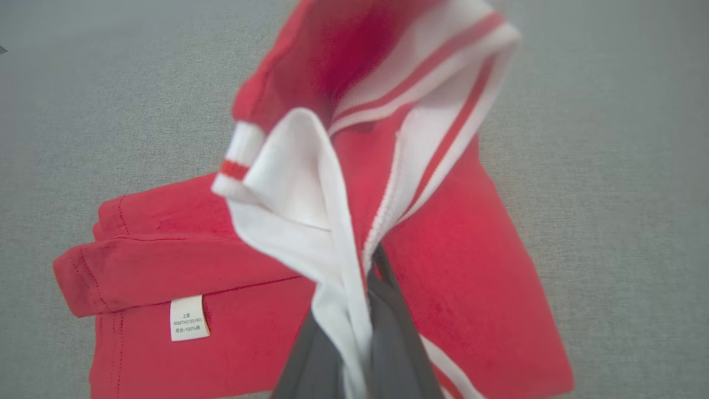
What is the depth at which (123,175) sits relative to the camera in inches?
8.42

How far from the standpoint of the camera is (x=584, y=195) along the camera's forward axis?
0.165 metres

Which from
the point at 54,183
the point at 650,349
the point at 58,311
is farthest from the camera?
the point at 54,183

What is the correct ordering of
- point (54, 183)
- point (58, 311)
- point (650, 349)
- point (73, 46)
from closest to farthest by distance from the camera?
point (650, 349) → point (58, 311) → point (54, 183) → point (73, 46)

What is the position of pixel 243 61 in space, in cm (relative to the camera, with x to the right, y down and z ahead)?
(-10.5, -13.0, 25.7)

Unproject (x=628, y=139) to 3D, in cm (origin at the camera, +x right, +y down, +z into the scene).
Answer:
(18.4, -4.0, 17.7)

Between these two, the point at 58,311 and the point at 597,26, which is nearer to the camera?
the point at 58,311

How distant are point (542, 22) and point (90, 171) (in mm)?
416

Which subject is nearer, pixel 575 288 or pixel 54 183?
pixel 575 288

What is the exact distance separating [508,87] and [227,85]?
23.4 cm

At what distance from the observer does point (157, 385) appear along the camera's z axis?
0.156 meters

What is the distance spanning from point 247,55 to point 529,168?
0.855ft

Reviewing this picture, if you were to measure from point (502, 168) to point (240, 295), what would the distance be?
0.183 meters

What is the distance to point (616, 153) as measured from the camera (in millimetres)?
174

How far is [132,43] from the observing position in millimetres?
312

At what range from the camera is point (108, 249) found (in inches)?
6.09

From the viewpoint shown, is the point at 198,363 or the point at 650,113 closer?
the point at 198,363

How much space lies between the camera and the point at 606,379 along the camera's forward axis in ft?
0.449

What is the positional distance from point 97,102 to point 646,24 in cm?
52.8

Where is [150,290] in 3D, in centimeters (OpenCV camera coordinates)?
(-12.0, 5.4, 15.8)

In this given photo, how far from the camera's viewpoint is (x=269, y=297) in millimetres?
161

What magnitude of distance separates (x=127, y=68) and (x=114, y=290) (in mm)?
254

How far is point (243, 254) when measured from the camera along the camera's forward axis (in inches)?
6.11
